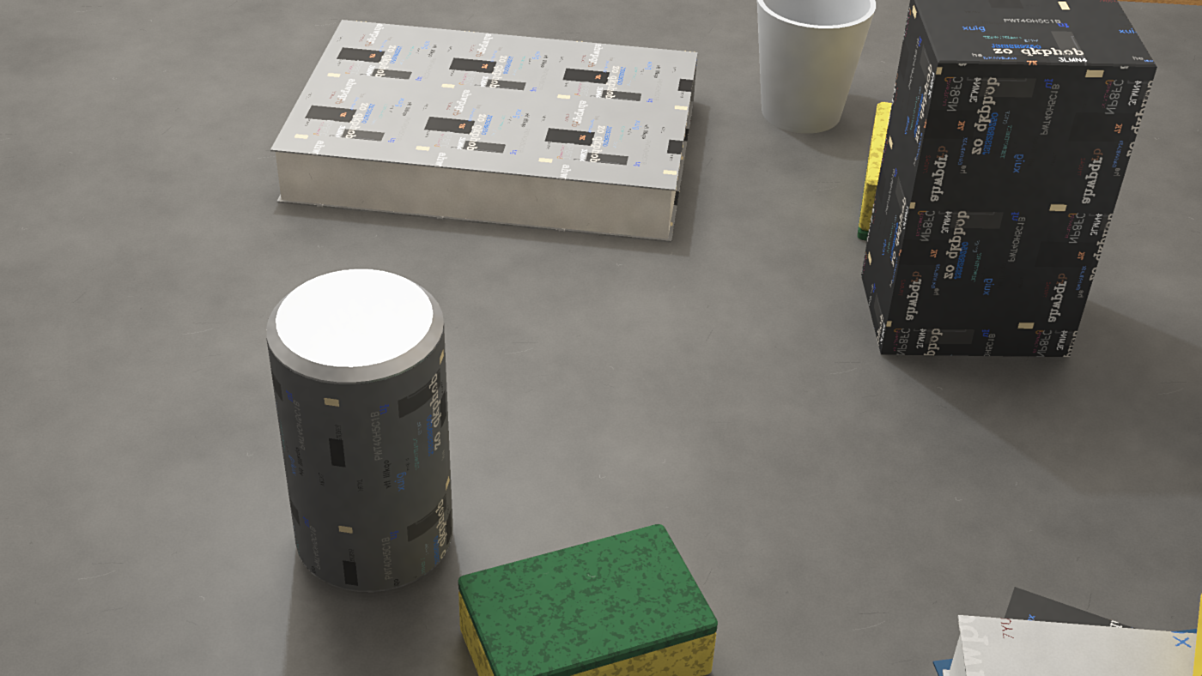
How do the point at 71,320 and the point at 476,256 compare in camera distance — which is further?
the point at 476,256

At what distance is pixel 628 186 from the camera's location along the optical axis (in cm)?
79.9

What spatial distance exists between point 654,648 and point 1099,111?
1.006 ft

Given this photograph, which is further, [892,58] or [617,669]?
[892,58]

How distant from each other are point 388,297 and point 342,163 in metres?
0.256

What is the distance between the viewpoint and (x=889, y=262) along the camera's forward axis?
0.733 metres

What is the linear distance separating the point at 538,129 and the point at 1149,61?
12.88 inches

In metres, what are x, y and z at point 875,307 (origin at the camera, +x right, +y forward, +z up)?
(0.138, 0.762, 0.015)

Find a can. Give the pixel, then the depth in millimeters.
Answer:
(364, 427), 559 millimeters

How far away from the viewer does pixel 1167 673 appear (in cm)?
51.7

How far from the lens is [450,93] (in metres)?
0.862

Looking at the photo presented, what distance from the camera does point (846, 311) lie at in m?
0.775

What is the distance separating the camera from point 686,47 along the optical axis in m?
0.983

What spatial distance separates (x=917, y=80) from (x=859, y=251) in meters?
0.152

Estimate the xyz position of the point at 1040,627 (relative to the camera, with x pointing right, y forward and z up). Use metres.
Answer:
(0.154, 0.531, -0.102)

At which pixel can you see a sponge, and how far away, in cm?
(591, 612), 57.7 cm

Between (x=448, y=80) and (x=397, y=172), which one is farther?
(x=448, y=80)

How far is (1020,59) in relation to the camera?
647 mm

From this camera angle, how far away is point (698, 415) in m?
0.711
